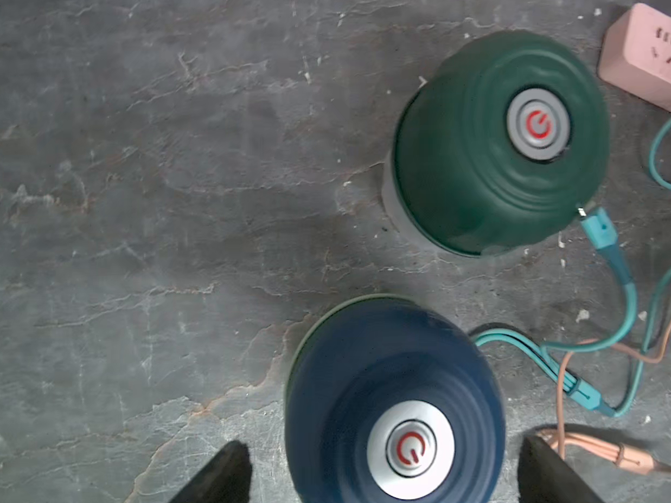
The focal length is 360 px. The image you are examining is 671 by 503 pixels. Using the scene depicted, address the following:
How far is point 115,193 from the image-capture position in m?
0.233

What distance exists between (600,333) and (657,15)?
8.53 inches

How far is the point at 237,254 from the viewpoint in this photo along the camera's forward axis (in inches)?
9.18

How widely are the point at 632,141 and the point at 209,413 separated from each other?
1.145 feet

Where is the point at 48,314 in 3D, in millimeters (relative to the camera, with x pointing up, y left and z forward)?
(-33, 158, 227)

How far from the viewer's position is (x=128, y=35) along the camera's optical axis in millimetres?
239

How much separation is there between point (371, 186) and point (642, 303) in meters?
0.221

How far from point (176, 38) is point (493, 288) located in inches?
9.97

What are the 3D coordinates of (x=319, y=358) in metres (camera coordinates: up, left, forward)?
(-0.036, 0.005, 0.131)

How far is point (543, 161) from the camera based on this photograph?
131mm

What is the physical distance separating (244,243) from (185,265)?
0.036 metres

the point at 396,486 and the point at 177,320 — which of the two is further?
the point at 177,320

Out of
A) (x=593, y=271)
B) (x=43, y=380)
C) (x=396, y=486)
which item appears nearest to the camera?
(x=396, y=486)

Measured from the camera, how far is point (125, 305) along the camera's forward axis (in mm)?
229

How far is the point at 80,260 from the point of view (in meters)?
0.229

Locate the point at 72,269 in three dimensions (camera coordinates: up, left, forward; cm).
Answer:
(-1.0, 14.6, 22.9)

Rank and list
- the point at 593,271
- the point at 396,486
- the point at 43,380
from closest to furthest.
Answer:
the point at 396,486 → the point at 43,380 → the point at 593,271

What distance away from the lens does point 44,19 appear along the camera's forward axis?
0.238 metres

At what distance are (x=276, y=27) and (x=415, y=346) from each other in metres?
0.215

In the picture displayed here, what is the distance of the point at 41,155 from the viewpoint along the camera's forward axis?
232 millimetres

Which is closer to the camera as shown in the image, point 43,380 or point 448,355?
point 448,355

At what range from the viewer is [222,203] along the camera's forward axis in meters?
0.235
